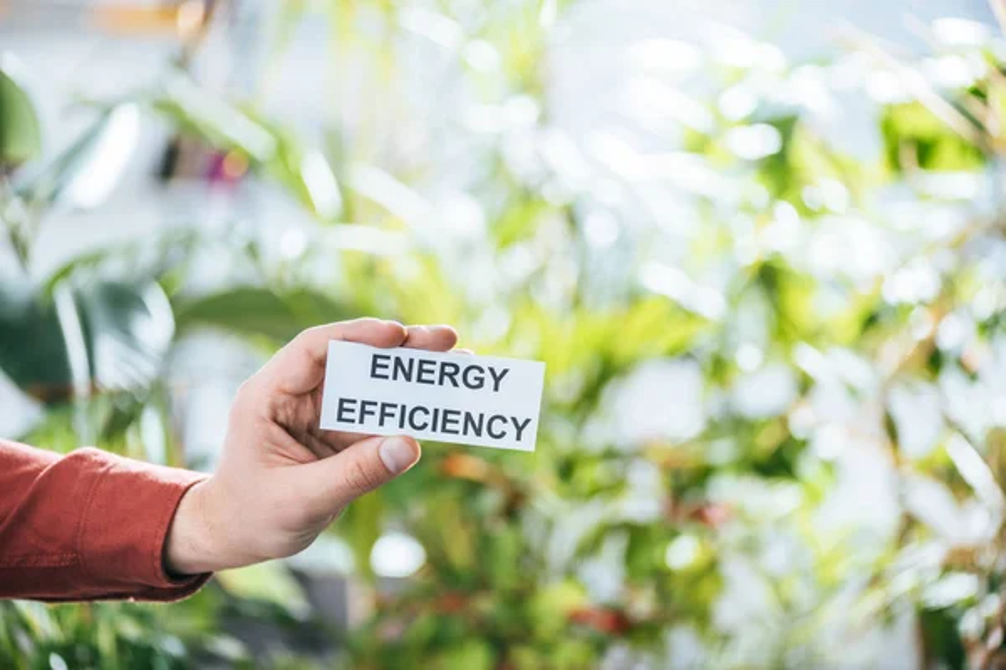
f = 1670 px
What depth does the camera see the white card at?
76.1cm.
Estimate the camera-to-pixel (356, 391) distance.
76.3cm.
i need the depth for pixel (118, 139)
112.7cm.
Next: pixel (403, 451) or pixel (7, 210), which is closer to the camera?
Pixel (403, 451).
